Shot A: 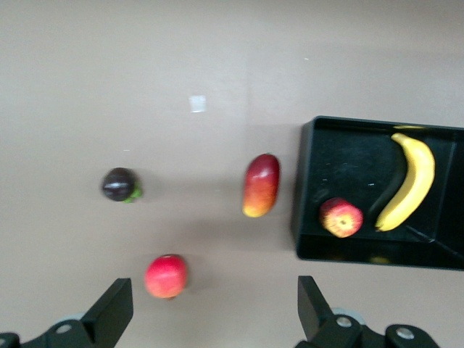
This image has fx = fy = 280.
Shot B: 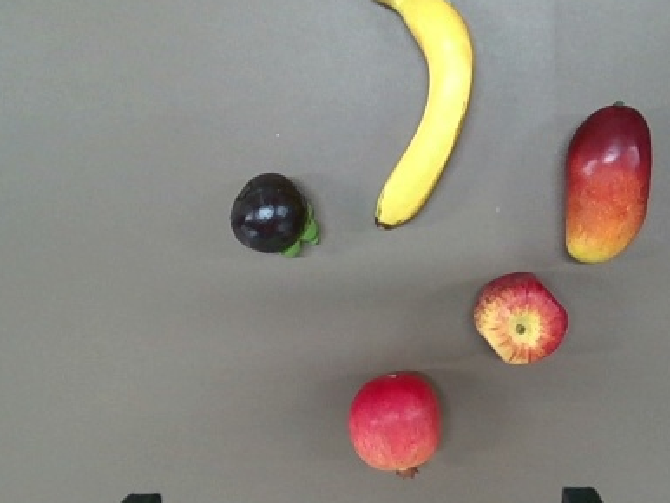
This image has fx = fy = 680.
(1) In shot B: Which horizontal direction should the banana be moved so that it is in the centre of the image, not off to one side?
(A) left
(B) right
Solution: A
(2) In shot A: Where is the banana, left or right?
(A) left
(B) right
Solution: B
